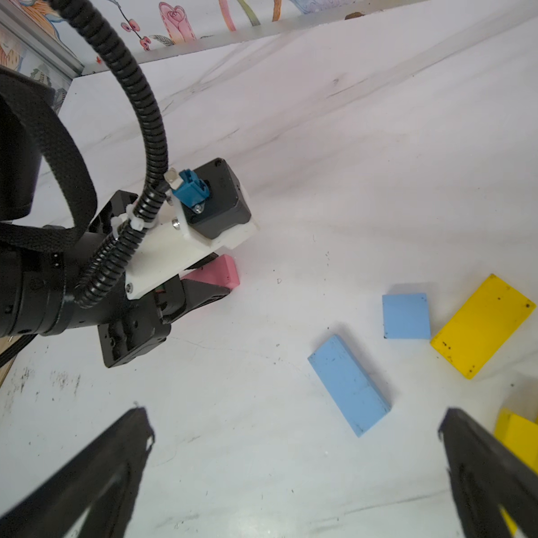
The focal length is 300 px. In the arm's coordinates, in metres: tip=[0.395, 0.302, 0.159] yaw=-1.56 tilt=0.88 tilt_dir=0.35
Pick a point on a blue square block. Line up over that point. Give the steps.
Blue square block: pixel (405, 316)
Spot straight below the gripper: (363, 402)
Offset right in the picture ≈ 0.034 m
Offset up in the picture ≈ 0.053 m
Picture right, in the arm's axes = (cos(yaw), sin(yaw)) = (cos(-1.56), sin(-1.56)) = (0.011, -1.000)
Picture up, in the arm's axes = (-sin(yaw), cos(yaw)) = (1.000, 0.011)
Move = offset right × picture right + offset up × picture up = 0.034 × (0.011, -1.000) + 0.053 × (1.000, 0.011) = (0.053, -0.033) m
Target = tip + move = (0.395, 0.302) + (0.053, -0.033) = (0.448, 0.269) m
Distance to move = √(0.053² + (-0.033)²) = 0.062 m
Lined up before moving (within 0.02 m)? 0.062 ≥ 0.02, so no
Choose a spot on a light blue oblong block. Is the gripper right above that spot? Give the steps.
Light blue oblong block: pixel (349, 384)
Spot straight below the gripper: (363, 402)
Offset right in the picture ≈ -0.010 m
Offset up in the picture ≈ 0.010 m
Picture right, in the arm's axes = (cos(yaw), sin(yaw)) = (cos(-1.56), sin(-1.56)) = (0.011, -1.000)
Picture up, in the arm's axes = (-sin(yaw), cos(yaw)) = (1.000, 0.011)
Move = offset right × picture right + offset up × picture up = -0.010 × (0.011, -1.000) + 0.010 × (1.000, 0.011) = (0.010, 0.010) m
Target = tip + move = (0.395, 0.302) + (0.010, 0.010) = (0.405, 0.312) m
Distance to move = √(0.010² + 0.010²) = 0.014 m
Lined up (within 0.02 m)? 0.014 < 0.02, so yes
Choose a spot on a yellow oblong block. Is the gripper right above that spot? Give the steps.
Yellow oblong block: pixel (482, 325)
Spot straight below the gripper: (363, 402)
Offset right in the picture ≈ 0.079 m
Offset up in the picture ≈ 0.044 m
Picture right, in the arm's axes = (cos(yaw), sin(yaw)) = (cos(-1.56), sin(-1.56)) = (0.011, -1.000)
Picture up, in the arm's axes = (-sin(yaw), cos(yaw)) = (1.000, 0.011)
Move = offset right × picture right + offset up × picture up = 0.079 × (0.011, -1.000) + 0.044 × (1.000, 0.011) = (0.045, -0.079) m
Target = tip + move = (0.395, 0.302) + (0.045, -0.079) = (0.440, 0.223) m
Distance to move = √(0.045² + (-0.079)²) = 0.091 m
Lined up (within 0.02 m)? 0.091 ≥ 0.02, so no
